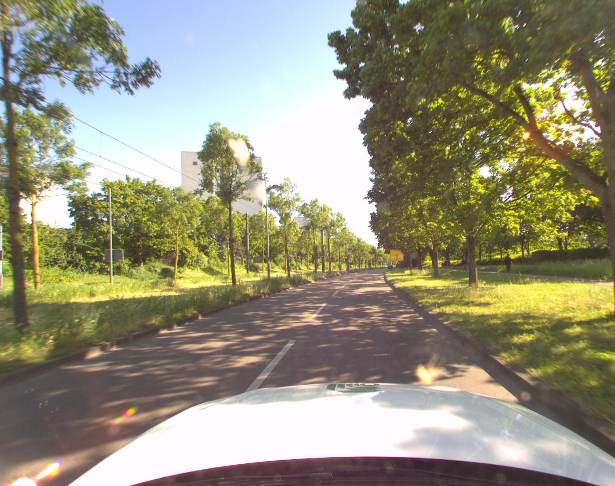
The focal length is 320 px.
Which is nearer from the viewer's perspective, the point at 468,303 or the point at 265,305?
the point at 468,303

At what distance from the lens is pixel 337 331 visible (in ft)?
23.6

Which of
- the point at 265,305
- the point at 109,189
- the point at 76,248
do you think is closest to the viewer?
the point at 265,305

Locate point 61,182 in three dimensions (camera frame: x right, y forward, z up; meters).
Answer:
(-11.99, 17.96, 2.88)

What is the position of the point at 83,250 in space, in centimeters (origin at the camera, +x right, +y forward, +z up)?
(-2436, 3942, -100)

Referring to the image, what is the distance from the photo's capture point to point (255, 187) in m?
15.5

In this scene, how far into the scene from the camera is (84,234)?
143 feet

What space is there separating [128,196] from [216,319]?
125 feet

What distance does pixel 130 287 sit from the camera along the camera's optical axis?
20.4m

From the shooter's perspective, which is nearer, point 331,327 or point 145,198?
point 331,327

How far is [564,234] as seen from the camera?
15225mm

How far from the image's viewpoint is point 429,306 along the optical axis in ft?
30.6

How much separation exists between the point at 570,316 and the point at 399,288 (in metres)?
10.4

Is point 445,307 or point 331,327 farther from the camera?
point 445,307

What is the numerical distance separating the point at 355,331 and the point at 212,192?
10593mm

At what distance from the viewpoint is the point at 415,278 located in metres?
24.3

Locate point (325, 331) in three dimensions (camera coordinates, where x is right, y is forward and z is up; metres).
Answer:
(0.45, 7.15, -1.96)

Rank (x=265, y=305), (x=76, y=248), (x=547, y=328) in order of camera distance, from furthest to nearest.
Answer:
(x=76, y=248) > (x=265, y=305) > (x=547, y=328)

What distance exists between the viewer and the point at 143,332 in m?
7.36

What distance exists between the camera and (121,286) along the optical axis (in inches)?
800

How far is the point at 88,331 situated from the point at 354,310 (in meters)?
6.80

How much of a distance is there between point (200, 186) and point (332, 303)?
7.56 meters

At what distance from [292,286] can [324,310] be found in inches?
436
